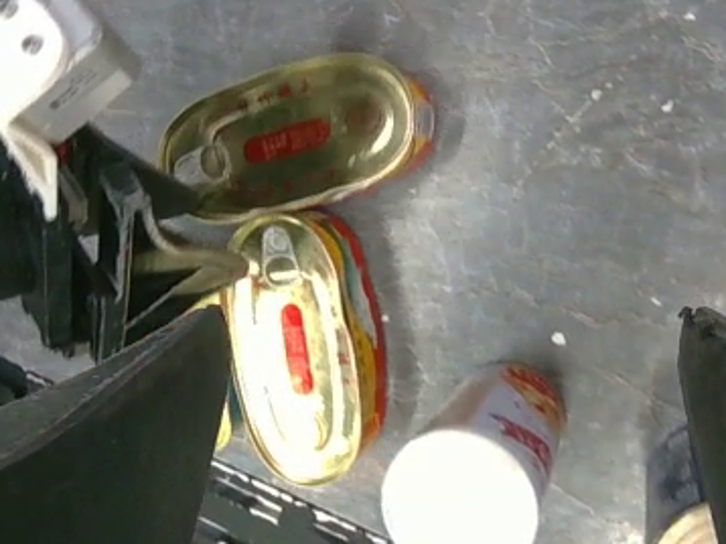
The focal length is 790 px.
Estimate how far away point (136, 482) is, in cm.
10.8
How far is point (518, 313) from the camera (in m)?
0.432
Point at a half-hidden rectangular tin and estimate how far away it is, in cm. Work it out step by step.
Pixel: (301, 137)
Edges: (273, 69), (318, 204)
Size in the image = √((318 − 273)² + (204 − 69)²) = 142 px
Actual size ≈ 7.3 cm
Depth = focal length × actual size / size in the image = 790 × 7.3 / 142 = 40.6 cm
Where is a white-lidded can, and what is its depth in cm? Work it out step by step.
Pixel: (467, 482)
Edges: (399, 451), (545, 488)
Size in the image = √((545 − 399)² + (488 − 451)²) = 151 px
Actual size ≈ 6.1 cm
Depth = focal length × actual size / size in the image = 790 × 6.1 / 151 = 31.9 cm
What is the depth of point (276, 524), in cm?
47.8
